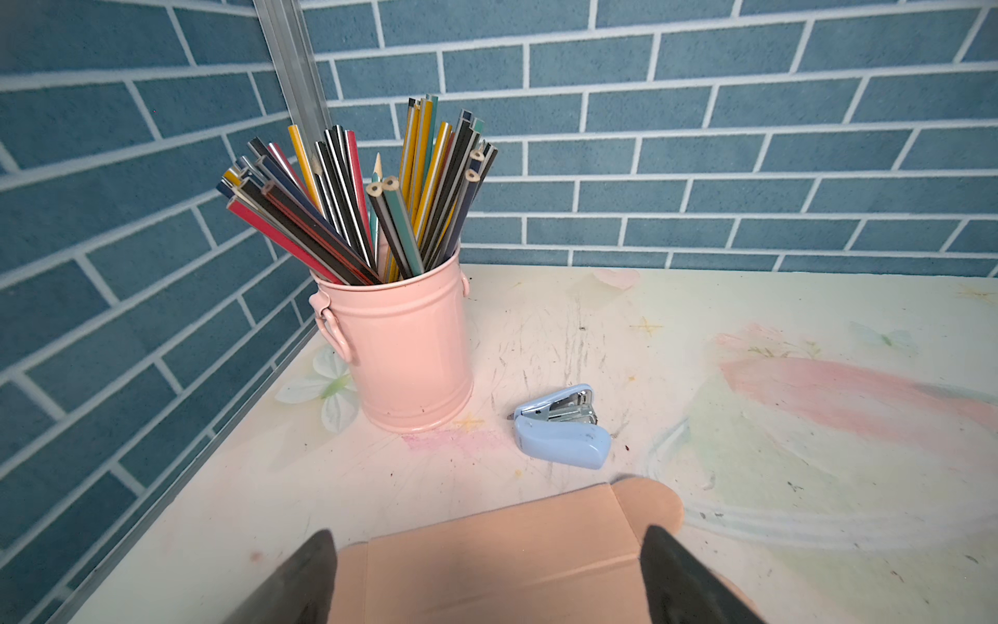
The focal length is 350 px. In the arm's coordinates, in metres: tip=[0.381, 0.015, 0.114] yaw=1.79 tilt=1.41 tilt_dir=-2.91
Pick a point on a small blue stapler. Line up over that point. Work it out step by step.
Small blue stapler: at (562, 432)
Spot straight below the gripper: below the image
Error right in the image ≈ 0.047 m
Error up in the image ≈ 0.102 m
Image right, in the arm's axes = (cos(yaw), sin(yaw)) = (cos(1.79), sin(1.79)) = (-0.217, 0.976)
Image up, in the arm's axes = (-sin(yaw), cos(yaw)) = (-0.976, -0.217)
Move = error right × image right + error up × image up = 0.047 × (-0.217, 0.976) + 0.102 × (-0.976, -0.217) = (-0.110, 0.024) m
Target = tip + move = (0.381, 0.015) + (-0.110, 0.024) = (0.271, 0.039) m
Distance to move = √((-0.110)² + 0.024²) = 0.113 m
Already lined up (within 0.02 m)? 0.113 ≥ 0.02, so no
